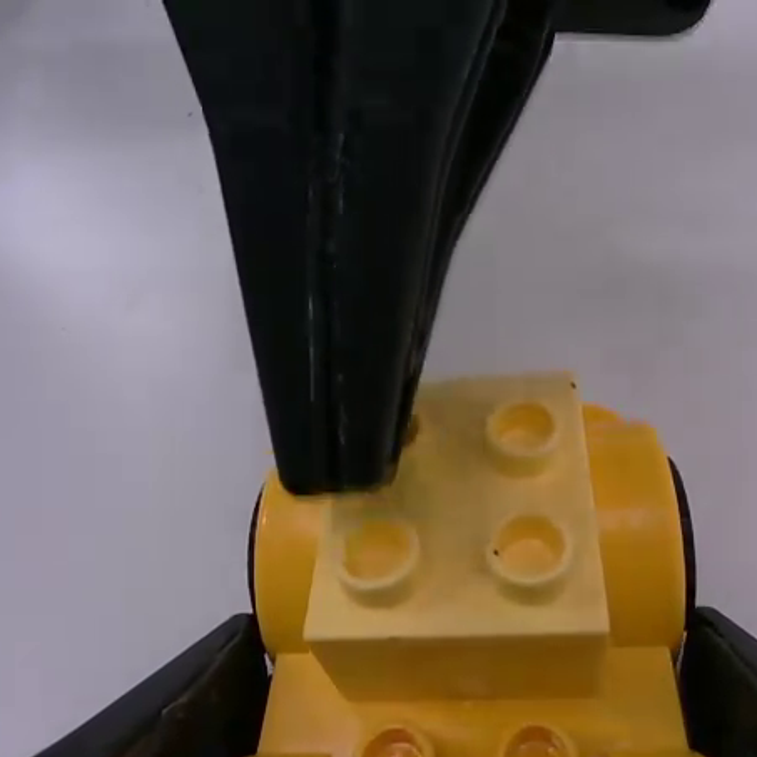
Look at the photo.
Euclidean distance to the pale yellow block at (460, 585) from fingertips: 2.5 centimetres
